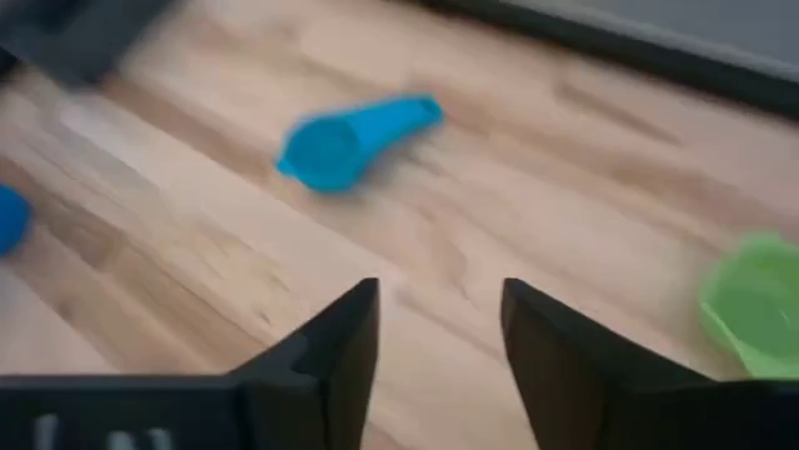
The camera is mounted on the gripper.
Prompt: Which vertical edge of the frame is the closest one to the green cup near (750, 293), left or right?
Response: right

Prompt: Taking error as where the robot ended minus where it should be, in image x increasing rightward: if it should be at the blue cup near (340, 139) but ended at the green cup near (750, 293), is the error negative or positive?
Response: positive

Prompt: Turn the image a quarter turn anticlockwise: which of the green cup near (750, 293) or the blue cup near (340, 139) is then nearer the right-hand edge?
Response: the green cup

